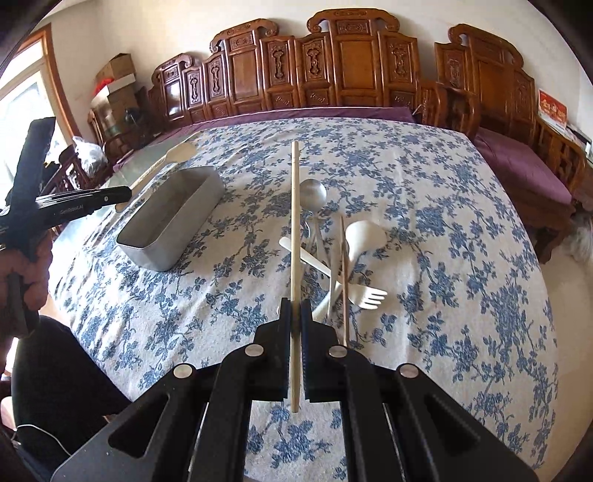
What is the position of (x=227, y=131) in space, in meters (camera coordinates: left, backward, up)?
(0.236, -0.694, 0.412)

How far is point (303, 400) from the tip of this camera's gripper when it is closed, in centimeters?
10.6

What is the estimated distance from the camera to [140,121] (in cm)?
139.4

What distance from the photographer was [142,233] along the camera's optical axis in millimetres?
353

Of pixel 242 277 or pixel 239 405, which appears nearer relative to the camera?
pixel 239 405

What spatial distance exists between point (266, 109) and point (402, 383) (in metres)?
1.53

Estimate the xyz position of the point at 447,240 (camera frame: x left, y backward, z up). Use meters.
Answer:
(-0.205, -0.259, 0.014)

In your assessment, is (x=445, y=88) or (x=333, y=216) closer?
(x=333, y=216)

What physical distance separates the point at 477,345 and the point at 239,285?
280mm

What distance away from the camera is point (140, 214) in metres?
0.34

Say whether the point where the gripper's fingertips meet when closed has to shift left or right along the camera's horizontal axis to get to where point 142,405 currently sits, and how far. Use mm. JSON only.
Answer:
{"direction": "left", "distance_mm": 49}

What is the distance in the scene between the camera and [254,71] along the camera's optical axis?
110.3 cm

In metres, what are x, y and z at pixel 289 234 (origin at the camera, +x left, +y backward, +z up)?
(0.008, -0.311, 0.022)

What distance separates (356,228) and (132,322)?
1.073 ft

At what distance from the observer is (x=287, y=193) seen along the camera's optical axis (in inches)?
14.72

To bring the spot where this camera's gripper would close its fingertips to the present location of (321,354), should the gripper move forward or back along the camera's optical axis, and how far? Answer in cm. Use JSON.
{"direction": "back", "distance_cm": 4.9}

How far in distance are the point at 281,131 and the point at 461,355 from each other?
2.140 feet

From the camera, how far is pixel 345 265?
0.807 ft

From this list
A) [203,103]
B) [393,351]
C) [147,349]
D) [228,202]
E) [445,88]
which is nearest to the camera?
[393,351]

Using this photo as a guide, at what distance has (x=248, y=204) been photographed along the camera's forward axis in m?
0.37

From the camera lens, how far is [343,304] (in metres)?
0.23

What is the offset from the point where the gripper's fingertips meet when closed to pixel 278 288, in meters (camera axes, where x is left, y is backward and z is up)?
(0.020, -0.126, -0.007)

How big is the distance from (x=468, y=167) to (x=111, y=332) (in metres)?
0.73

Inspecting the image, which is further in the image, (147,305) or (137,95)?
(137,95)

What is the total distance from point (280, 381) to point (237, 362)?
0.054 ft

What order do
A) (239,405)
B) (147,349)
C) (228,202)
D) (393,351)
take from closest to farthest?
(239,405) → (393,351) → (147,349) → (228,202)

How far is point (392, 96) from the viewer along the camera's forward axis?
95.3 centimetres
